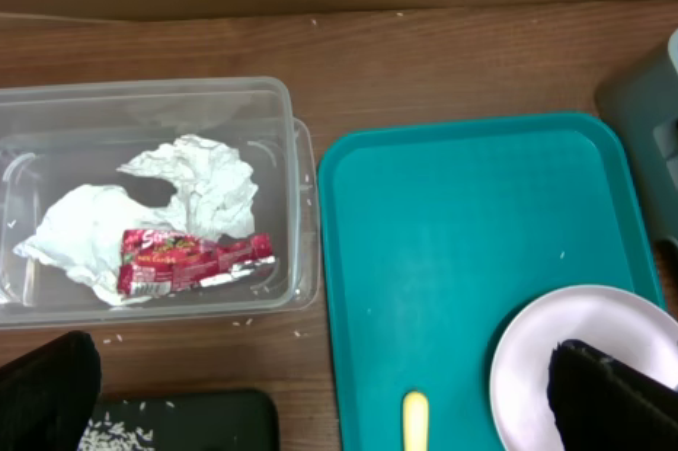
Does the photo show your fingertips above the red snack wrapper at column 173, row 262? No.
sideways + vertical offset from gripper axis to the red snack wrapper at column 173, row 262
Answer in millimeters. Shift 135mm to the left and 168mm down.
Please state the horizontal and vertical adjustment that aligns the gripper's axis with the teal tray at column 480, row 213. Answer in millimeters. You'd move 150mm to the right and 151mm down.
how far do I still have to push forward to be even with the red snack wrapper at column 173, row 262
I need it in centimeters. 27.4cm forward.
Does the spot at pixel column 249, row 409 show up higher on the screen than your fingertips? No.
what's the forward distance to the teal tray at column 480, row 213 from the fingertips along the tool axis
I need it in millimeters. I'd say 335mm.
